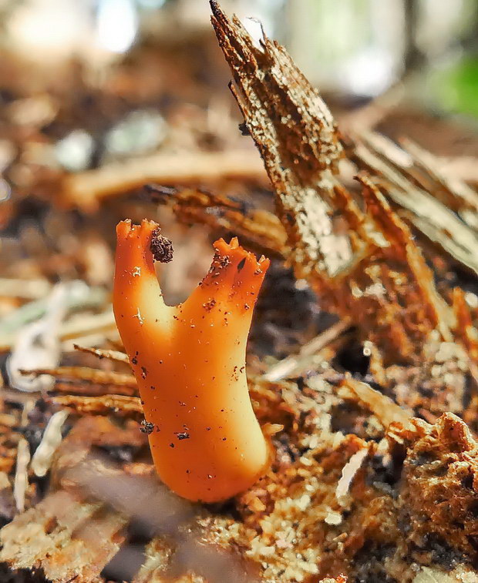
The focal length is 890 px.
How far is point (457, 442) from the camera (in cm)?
7.4
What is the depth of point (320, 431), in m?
0.08
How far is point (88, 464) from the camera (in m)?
0.08
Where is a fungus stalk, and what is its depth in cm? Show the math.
Pixel: (192, 363)
Edge pixels: (153, 222), (220, 500)
Size in pixels = √((220 − 153)² + (500 − 222)²) = 286 px
True size ≈ 2.4 cm
Distance = focal length × true size / size in pixels = 890 × 2.4 / 286 = 7.5 cm
